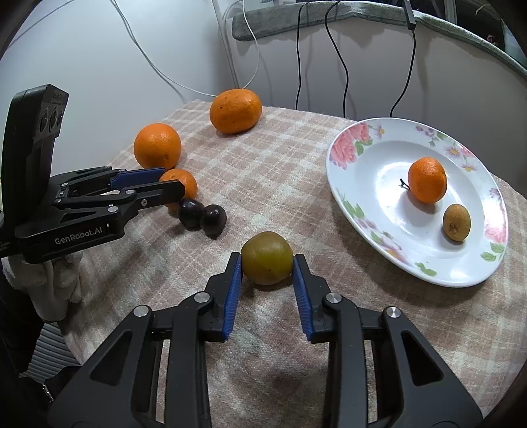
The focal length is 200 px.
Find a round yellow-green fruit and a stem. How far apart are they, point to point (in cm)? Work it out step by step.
Round yellow-green fruit: at (267, 257), depth ≈ 11.0 cm
Stem: at (404, 184), depth ≈ 14.5 cm
Difference across the image ≈ 12.9 cm
Depth difference = 14.5 - 11.0 = 3.5 cm
Straight-line distance = sqrt(difference across the image^2 + depth difference^2) = sqrt(12.9^2 + 3.5^2) = 13.4 cm
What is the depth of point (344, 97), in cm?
34.4
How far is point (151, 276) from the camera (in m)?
0.139
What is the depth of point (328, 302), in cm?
7.4
